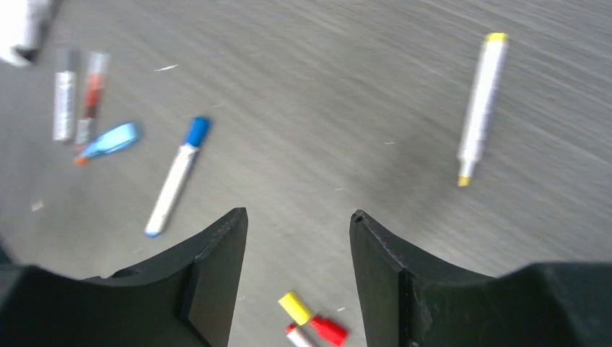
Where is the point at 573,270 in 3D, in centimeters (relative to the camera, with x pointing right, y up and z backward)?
(2.9, -1.0, -3.3)

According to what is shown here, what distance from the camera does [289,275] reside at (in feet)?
0.971

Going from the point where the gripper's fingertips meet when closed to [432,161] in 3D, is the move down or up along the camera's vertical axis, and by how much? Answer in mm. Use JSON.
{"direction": "up", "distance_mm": 31}

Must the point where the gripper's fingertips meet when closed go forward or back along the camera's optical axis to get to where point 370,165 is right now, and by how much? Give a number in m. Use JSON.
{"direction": "forward", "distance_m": 0.115}

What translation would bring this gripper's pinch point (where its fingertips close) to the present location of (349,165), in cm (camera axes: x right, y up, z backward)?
(4.4, 2.8, -12.2)

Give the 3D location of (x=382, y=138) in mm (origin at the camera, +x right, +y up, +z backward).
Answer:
(67, 32, -260)

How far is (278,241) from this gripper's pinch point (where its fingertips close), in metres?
0.156

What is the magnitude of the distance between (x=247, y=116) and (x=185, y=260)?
0.237 m

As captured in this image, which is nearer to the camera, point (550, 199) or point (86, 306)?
point (86, 306)

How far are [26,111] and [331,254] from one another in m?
0.473

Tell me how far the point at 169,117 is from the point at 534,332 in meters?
0.361

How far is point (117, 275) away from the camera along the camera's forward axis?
0.245 feet

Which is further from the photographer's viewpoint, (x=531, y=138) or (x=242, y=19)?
(x=242, y=19)

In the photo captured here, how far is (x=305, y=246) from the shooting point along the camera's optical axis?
28.9 centimetres

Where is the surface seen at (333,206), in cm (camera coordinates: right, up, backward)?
(2.7, -2.6, -27.8)

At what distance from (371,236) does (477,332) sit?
0.188 feet

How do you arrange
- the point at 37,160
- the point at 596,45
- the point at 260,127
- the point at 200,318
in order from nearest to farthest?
1. the point at 200,318
2. the point at 596,45
3. the point at 260,127
4. the point at 37,160

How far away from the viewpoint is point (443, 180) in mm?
244

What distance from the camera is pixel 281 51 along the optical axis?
0.290m

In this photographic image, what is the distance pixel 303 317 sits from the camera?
0.935 ft

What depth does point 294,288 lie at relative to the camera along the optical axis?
294 mm

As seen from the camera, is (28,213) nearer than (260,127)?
No

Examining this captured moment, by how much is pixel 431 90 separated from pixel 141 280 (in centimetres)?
24.3

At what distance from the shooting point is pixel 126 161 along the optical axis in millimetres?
368

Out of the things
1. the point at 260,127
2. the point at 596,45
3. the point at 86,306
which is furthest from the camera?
the point at 260,127

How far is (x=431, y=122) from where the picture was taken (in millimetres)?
246
